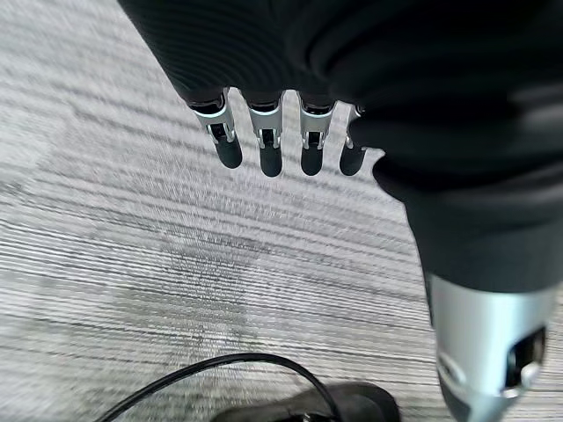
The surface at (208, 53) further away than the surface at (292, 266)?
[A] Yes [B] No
B
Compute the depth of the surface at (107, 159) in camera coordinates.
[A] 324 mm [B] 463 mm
A
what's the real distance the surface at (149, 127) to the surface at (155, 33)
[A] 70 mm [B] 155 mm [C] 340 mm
C
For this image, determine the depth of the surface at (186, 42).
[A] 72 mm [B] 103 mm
A
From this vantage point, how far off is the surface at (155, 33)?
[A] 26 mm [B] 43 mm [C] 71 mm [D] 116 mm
C
